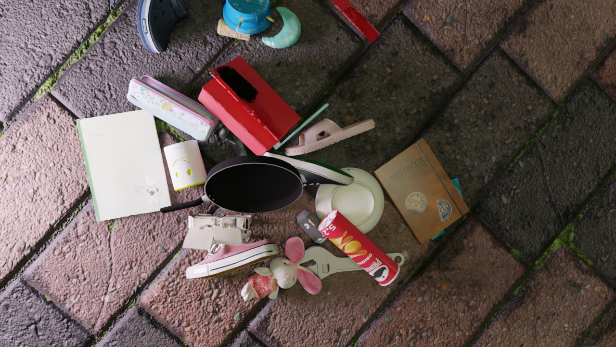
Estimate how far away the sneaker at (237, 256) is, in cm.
106.3
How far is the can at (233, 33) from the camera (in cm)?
108.5
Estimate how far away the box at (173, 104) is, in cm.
105.6
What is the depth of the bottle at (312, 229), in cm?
111.8
